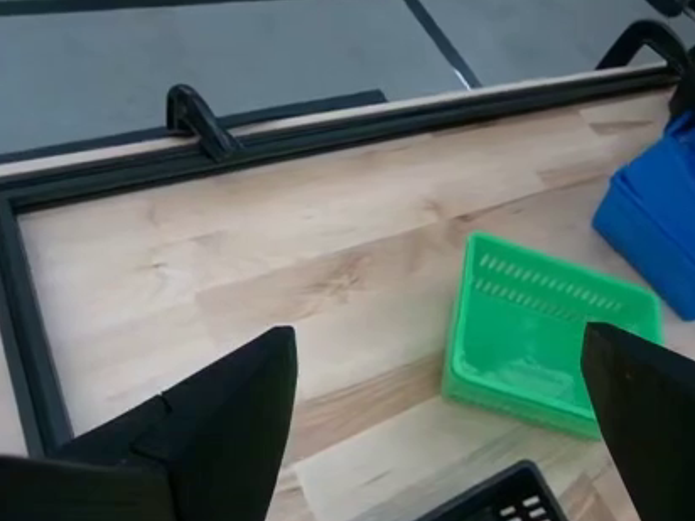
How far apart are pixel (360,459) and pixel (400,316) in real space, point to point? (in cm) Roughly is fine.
11 centimetres

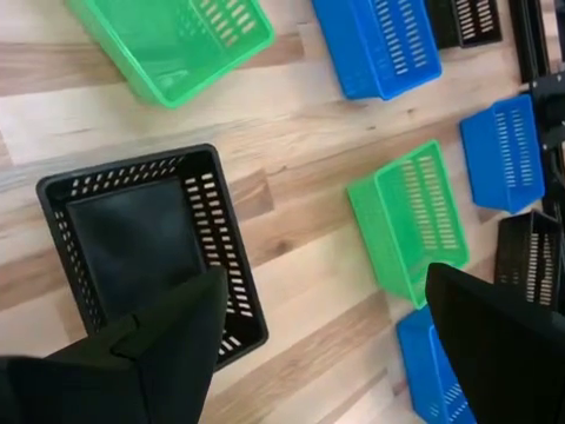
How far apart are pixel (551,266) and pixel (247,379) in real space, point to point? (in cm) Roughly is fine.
62 centimetres

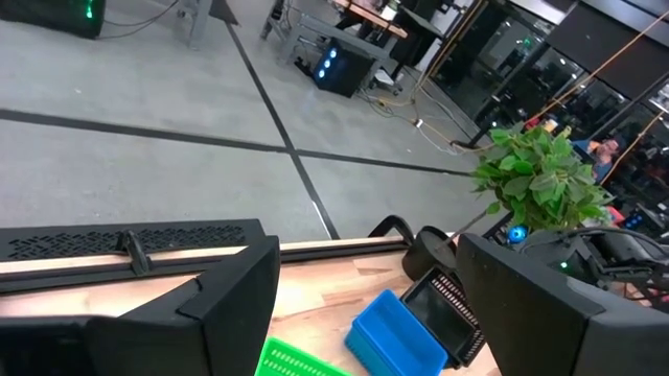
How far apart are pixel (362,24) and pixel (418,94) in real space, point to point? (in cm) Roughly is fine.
214 centimetres

